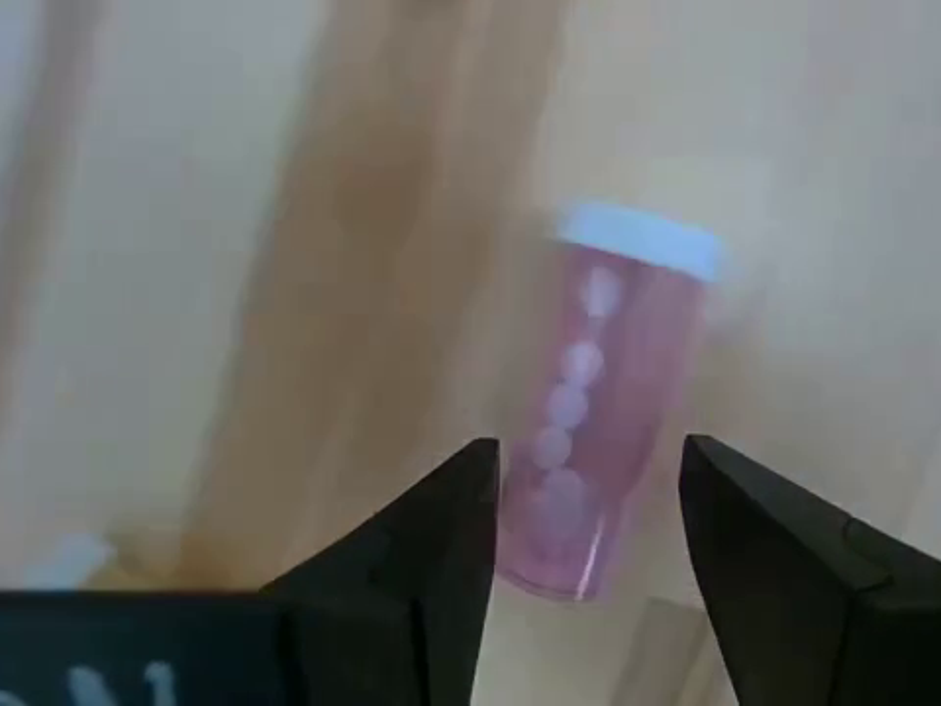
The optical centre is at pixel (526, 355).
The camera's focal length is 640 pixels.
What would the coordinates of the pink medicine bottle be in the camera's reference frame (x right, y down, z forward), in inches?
(0.4, 0.3, 4.6)
